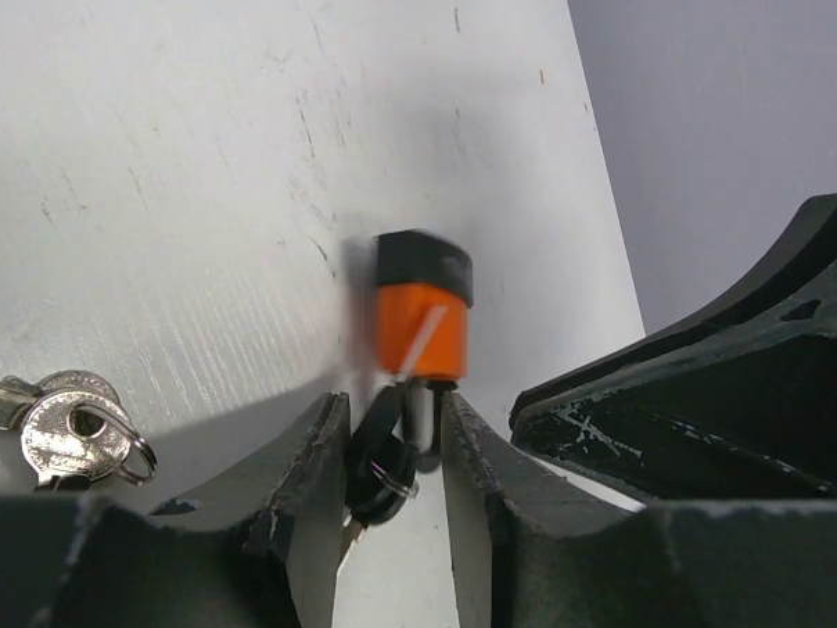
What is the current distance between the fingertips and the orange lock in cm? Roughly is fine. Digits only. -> 4
